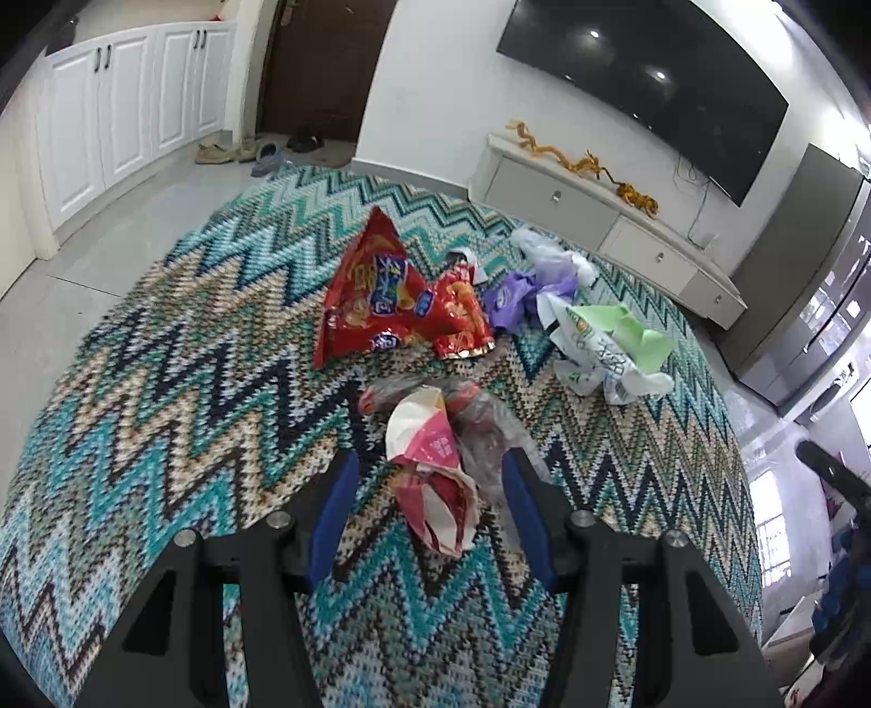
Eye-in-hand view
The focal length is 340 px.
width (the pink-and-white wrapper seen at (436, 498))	2.9 centimetres.
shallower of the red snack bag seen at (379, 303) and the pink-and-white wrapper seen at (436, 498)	The pink-and-white wrapper.
